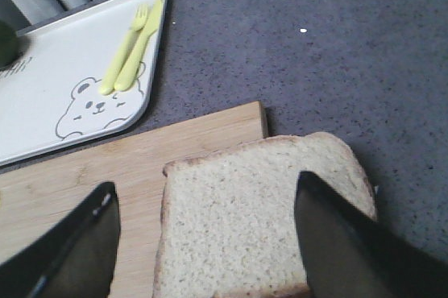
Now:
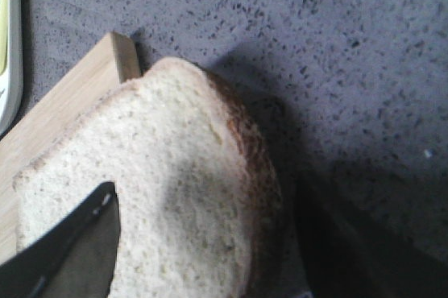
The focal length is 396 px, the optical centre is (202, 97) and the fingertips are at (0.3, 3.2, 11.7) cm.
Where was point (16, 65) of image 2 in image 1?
[149, 91]
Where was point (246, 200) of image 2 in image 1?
[370, 219]
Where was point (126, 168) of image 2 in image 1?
[279, 183]
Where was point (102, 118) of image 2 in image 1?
[262, 150]
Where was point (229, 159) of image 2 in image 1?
[361, 197]
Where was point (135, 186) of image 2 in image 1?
[285, 195]
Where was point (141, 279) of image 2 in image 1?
[283, 246]
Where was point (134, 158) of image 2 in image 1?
[287, 179]
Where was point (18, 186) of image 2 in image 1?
[169, 171]
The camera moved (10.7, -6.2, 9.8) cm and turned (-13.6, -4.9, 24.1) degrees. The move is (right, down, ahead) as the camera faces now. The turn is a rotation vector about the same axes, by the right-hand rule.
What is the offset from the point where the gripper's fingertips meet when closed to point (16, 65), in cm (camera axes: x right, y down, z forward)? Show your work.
Match in image 1: (149, 91)
Lens distortion: small
With the camera's turn undone = (149, 91) rotated by (13.6, 4.9, -24.1) degrees = (164, 14)
Parallax in x = 164 - 16 = 148 px
Pixels from centre = 164 - 202 = -38 px
Depth = (focal length * move right - pixels from centre * move ahead) / parallax = (396 * 10.7 - (-38) * 9.8) / 148 = (4237.2 - (-372.4)) / 148 = 4609.6 / 148 = 31.1 cm
Right of the camera = (x - centre x) * depth / focal length = (16 - 202) * 31.1 / 396 = -14.6 cm
Down from the camera = (y - centre y) * depth / focal length = (65 - 97) * 31.1 / 396 = -2.5 cm
Offset = (right, down, depth) - fingertips = (-14.6, -2.5, 31.1) - (0.3, 3.2, 11.7) = (-14.9, -5.7, 19.4) cm
Is that point where the fingertips would close? no
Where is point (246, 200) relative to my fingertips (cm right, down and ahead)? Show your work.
Match in image 1: (370, 219)
Lens distortion: small
With the camera's turn undone = (370, 219) rotated by (13.6, 4.9, -24.1) degrees = (423, 40)
Parallax in x = 423 - 246 = 177 px
Pixels from centre = 423 - 202 = 221 px
Depth = (focal length * move right - pixels from centre * move ahead) / parallax = (396 * 10.7 - 221 * 9.8) / 177 = (4237.2 - 2165.8) / 177 = 2071.4 / 177 = 11.7 cm
Right of the camera = (x - centre x) * depth / focal length = (246 - 202) * 11.7 / 396 = 1.3 cm
Down from the camera = (y - centre y) * depth / focal length = (200 - 97) * 11.7 / 396 = 3.0 cm
Offset = (right, down, depth) - fingertips = (1.3, 3.0, 11.7) - (0.3, 3.2, 11.7) = (1.0, -0.2, 0.0) cm
Is that point where the fingertips would close? yes
